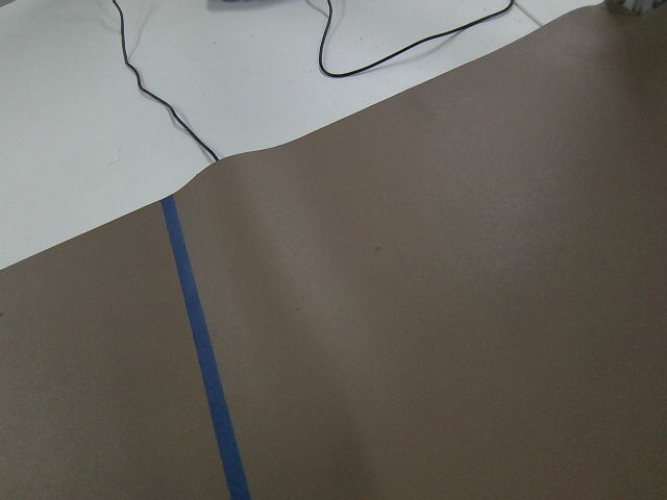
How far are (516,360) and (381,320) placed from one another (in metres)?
0.074

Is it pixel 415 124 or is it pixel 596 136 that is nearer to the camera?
pixel 596 136

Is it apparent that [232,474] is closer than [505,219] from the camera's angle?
Yes

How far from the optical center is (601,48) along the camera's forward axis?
348 millimetres

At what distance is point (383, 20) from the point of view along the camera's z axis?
0.586 metres

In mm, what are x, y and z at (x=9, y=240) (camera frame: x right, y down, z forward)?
(-352, -14, 524)

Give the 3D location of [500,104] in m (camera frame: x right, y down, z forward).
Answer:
(0.117, -0.104, 0.341)

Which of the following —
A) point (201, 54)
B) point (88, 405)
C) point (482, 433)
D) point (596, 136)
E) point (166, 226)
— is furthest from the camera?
point (201, 54)

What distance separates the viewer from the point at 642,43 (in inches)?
13.48

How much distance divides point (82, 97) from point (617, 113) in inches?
24.12

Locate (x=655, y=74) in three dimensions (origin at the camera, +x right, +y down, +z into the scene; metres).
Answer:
(0.218, -0.121, 0.327)

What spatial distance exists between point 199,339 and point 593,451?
0.715 feet

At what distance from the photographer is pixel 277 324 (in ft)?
0.952

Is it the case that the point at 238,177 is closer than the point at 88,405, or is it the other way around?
the point at 88,405

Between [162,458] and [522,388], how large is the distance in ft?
0.638

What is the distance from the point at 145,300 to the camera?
319mm

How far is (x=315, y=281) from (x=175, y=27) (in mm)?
537

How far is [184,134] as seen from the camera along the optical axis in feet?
1.817

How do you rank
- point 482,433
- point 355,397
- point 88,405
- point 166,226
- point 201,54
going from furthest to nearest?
point 201,54 → point 166,226 → point 88,405 → point 355,397 → point 482,433

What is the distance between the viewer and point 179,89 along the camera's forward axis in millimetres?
599

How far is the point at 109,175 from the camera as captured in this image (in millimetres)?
544

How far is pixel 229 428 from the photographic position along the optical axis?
0.866ft

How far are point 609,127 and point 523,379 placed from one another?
7.08 inches
